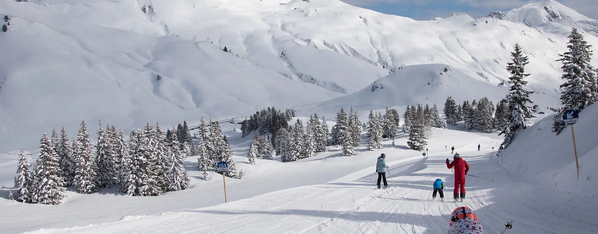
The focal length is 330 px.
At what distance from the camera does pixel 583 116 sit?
70.0 feet

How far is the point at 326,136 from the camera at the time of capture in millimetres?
68315

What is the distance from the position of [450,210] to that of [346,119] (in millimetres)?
59864

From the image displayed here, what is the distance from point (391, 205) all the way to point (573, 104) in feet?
76.0

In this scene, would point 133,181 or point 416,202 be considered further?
point 133,181

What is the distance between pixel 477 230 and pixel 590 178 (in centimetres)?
895

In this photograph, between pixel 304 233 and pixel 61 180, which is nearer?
pixel 304 233

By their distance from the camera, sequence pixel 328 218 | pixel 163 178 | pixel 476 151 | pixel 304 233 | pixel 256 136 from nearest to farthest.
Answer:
pixel 304 233, pixel 328 218, pixel 163 178, pixel 476 151, pixel 256 136

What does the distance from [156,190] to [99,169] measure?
8.61 meters

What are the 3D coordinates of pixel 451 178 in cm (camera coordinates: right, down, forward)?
(901, 362, 1878)

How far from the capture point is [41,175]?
1272 inches

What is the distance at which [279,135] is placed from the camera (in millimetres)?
75494

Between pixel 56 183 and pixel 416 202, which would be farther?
pixel 56 183

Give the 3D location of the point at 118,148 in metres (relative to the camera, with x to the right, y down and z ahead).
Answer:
(-20.36, 3.63, 40.07)

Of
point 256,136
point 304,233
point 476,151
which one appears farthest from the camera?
point 256,136

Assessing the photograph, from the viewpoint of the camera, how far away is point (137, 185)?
115 ft

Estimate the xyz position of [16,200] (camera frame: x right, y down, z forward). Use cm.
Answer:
(-2553, 764, 3279)

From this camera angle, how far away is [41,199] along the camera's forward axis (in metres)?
32.2

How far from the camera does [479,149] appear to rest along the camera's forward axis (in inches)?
2012

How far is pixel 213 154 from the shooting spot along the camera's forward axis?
46.4 metres

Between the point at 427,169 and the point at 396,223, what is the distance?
1777 centimetres

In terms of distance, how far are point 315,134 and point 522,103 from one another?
41.2 metres

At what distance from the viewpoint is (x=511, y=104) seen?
3114cm
